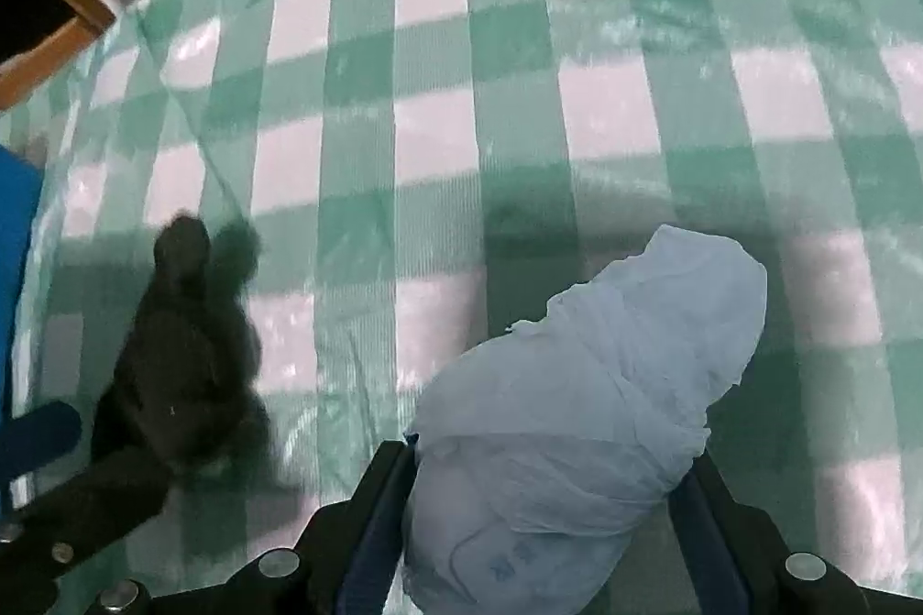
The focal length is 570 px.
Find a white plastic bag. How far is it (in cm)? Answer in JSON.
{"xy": [551, 436], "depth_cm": 9.1}
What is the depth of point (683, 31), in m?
0.18
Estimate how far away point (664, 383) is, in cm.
9.6
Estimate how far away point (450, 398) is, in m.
0.10
